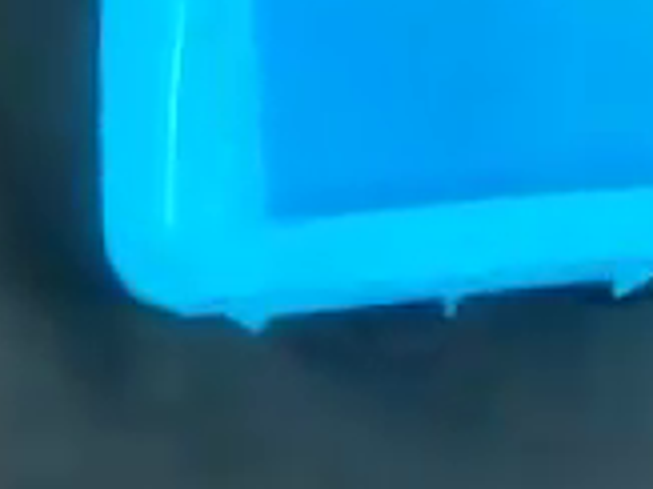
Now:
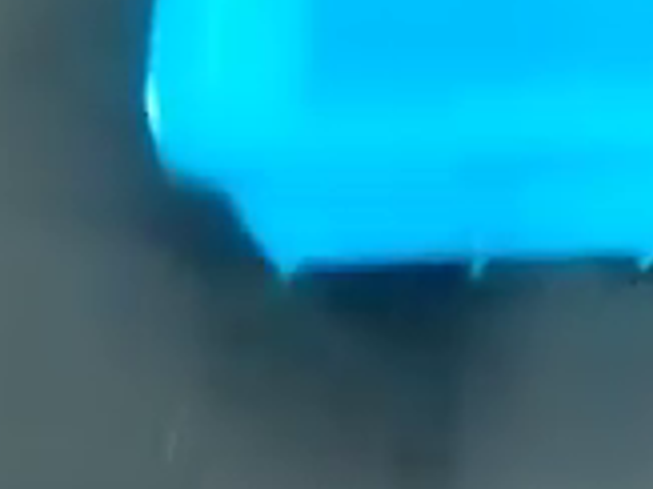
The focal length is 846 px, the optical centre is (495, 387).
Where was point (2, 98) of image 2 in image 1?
out of view
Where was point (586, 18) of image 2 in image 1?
[545, 28]
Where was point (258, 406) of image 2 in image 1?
[236, 454]
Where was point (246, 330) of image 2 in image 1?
[217, 377]
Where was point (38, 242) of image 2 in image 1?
out of view
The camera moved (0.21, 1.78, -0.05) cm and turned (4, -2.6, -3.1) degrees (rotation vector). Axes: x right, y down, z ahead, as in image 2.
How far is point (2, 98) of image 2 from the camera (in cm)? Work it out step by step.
Same point in image 1: out of view, so can't triangulate
Depth by eye ≈ 16.7 cm
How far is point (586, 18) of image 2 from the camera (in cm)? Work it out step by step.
Same point in image 1: (545, 28)
Lens distortion: too large to triangulate
Depth by eye ≈ 17.3 cm
